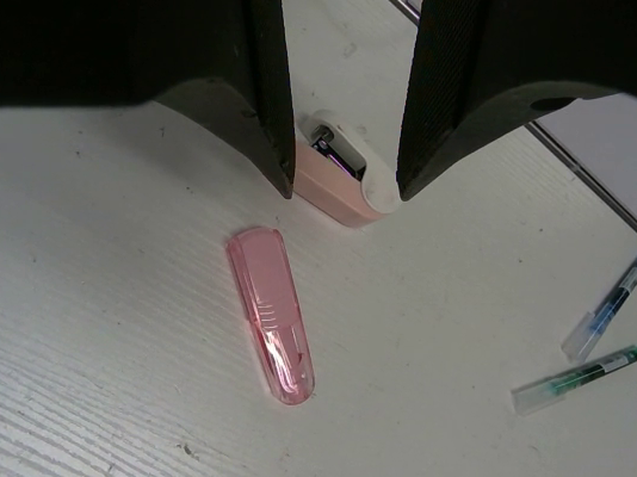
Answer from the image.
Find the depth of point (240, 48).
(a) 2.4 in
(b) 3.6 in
(a)
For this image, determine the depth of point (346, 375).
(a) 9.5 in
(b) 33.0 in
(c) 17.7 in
(a)
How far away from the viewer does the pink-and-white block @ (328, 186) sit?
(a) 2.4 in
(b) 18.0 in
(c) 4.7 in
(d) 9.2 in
(d)
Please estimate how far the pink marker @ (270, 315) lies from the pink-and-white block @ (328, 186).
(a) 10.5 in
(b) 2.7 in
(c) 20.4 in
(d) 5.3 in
(b)
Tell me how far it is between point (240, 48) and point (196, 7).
0.3 in
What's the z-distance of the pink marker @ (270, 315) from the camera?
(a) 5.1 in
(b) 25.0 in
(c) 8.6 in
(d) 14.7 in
(c)
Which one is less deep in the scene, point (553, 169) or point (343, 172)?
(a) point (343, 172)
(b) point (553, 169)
(a)
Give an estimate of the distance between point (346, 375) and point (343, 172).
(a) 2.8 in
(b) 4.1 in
(b)
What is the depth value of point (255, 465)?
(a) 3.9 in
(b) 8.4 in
(b)
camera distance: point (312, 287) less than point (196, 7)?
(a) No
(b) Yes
(a)
